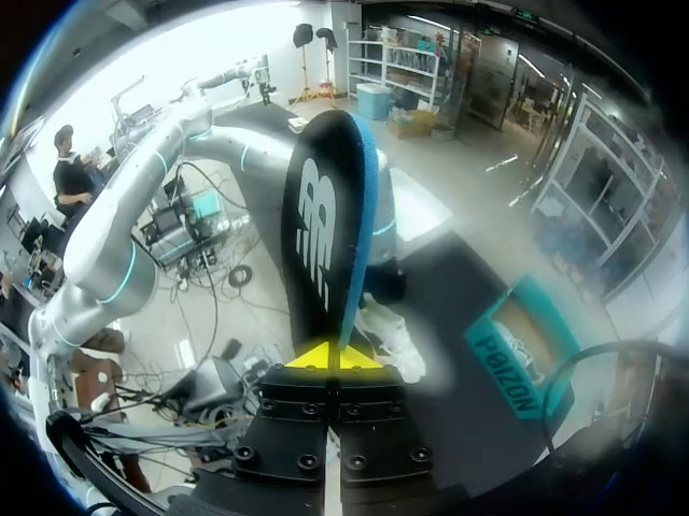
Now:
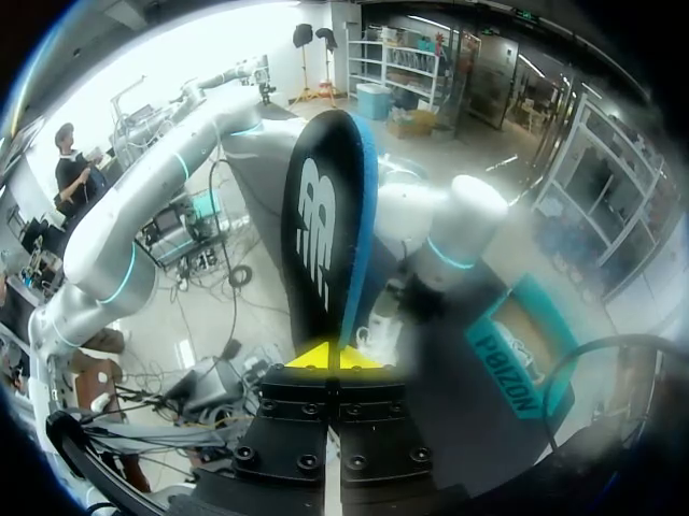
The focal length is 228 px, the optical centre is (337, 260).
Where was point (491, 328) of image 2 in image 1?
[491, 328]
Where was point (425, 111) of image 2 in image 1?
[425, 111]
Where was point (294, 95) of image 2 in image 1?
[294, 95]
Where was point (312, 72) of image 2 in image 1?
[313, 72]
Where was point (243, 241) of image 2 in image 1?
[243, 241]
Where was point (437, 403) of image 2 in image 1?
[437, 403]
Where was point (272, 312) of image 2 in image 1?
[272, 312]
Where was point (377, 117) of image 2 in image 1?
[377, 117]
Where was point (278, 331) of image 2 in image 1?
[278, 331]
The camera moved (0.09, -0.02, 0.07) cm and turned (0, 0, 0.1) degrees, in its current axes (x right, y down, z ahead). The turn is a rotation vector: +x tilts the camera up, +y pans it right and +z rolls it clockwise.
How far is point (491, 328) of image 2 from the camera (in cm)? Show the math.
Same point in image 1: (491, 328)
Lens distortion: too large to triangulate
Depth by eye ~ 49.0 cm
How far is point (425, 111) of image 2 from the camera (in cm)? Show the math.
Same point in image 1: (425, 111)
Lens distortion: too large to triangulate
Depth by eye ~ 272.9 cm
